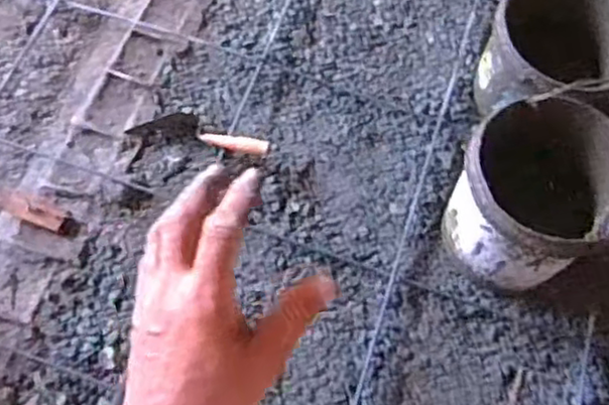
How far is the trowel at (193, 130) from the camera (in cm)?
159.0
